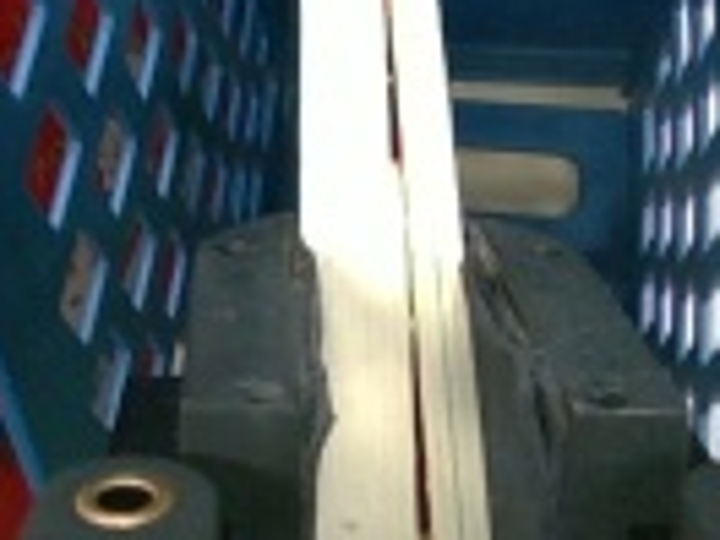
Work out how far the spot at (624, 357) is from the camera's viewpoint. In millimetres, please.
80 millimetres
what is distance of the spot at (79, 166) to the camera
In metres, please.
0.137 metres
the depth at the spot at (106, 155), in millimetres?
151 millimetres
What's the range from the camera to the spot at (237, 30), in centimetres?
21.7 centimetres
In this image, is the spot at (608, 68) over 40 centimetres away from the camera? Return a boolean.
False
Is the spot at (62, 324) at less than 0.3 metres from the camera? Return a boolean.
True
